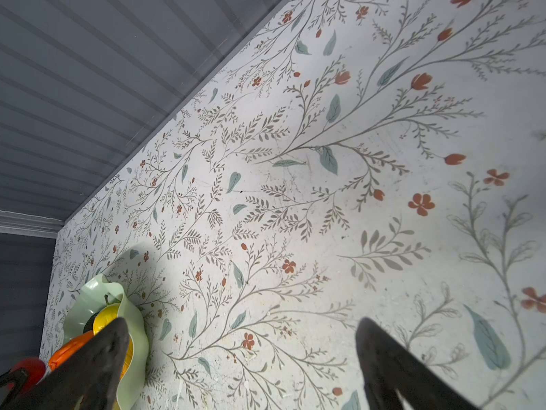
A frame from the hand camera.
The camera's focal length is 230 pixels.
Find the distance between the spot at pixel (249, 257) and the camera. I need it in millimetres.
The camera is 275 millimetres from the spot at pixel (249, 257).
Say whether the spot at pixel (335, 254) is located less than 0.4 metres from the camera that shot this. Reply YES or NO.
YES.
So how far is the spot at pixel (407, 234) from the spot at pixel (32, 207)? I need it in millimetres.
My estimate is 932 millimetres.
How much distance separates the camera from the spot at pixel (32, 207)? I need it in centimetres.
Roughly 60.6 centimetres from the viewpoint.
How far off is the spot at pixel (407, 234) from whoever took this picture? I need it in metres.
The spot at pixel (407, 234) sits about 0.204 metres away.
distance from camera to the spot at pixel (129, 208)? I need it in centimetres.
About 45.1 centimetres from the camera.
